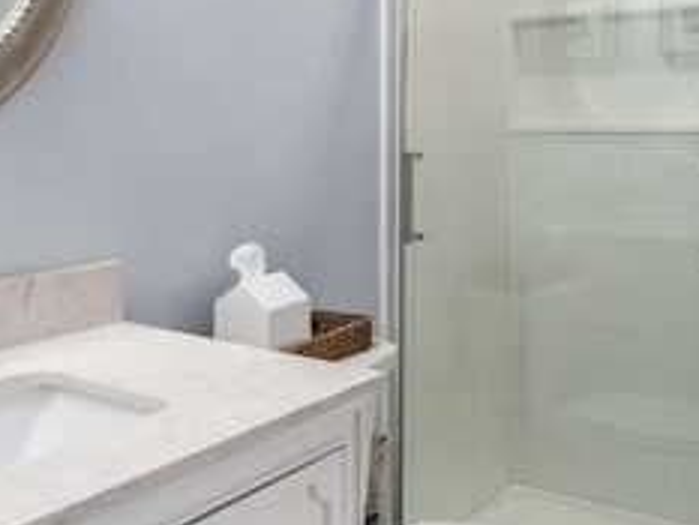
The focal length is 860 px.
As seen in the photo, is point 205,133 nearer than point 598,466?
Yes

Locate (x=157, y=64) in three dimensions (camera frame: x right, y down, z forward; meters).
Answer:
(-0.35, -0.37, 1.56)

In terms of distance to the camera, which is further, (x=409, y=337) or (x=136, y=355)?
(x=409, y=337)

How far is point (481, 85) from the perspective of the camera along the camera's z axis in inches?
91.5

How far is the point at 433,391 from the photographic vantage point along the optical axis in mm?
2414

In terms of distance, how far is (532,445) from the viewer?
2483 millimetres

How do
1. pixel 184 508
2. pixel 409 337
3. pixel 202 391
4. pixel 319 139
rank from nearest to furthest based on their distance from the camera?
1. pixel 184 508
2. pixel 202 391
3. pixel 319 139
4. pixel 409 337

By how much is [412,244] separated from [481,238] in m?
0.25

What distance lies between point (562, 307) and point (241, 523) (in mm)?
1533

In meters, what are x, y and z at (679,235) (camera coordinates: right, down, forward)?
(0.80, -0.07, 2.05)

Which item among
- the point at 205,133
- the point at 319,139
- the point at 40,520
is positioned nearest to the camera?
the point at 40,520

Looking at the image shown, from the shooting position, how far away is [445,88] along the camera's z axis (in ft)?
7.48

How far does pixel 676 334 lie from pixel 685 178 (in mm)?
383

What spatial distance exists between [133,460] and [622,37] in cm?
165

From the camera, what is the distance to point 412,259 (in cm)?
229

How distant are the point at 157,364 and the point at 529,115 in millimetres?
1410

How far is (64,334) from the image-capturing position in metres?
1.42

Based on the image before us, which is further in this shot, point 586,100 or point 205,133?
point 586,100

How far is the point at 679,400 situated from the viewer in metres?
2.13

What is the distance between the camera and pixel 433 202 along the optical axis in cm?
231

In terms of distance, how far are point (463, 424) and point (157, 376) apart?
143 centimetres

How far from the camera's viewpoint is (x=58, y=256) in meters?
1.44

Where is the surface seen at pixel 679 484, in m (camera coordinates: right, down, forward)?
(0.79, 0.52, 2.13)
